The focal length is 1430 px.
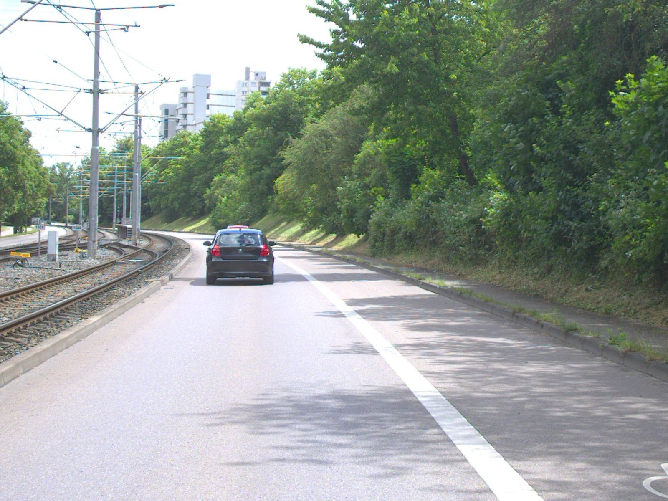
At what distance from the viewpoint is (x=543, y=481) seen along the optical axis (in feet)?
28.7

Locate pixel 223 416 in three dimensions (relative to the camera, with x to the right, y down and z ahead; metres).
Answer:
(-0.89, 1.33, 11.53)

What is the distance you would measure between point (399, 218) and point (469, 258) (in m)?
14.6

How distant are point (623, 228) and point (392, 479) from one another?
603 inches

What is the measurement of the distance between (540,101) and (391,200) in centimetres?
3639

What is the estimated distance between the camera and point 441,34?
41821mm

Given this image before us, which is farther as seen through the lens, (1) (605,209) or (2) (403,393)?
(1) (605,209)

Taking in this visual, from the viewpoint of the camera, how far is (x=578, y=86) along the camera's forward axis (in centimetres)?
2718

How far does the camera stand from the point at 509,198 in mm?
33641

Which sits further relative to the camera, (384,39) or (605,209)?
(384,39)

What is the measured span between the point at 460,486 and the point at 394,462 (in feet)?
3.22

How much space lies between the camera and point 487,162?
40.5 meters

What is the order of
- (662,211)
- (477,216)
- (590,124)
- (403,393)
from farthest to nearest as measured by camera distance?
(477,216) > (590,124) > (662,211) > (403,393)

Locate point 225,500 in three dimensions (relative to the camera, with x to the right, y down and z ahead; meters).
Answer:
(-0.60, 1.38, 7.95)

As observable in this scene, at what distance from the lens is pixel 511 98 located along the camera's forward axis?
1177 inches

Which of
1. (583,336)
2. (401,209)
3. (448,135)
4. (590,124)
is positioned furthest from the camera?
(401,209)

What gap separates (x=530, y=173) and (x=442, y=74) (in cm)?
1175

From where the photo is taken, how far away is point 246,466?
29.9ft

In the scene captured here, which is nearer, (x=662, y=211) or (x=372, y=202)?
(x=662, y=211)

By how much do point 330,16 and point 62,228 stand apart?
15644 mm

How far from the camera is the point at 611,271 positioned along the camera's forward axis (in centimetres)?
2502

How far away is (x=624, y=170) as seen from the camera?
2352cm

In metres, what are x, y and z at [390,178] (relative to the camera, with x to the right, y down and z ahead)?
(2.44, -3.03, 61.07)
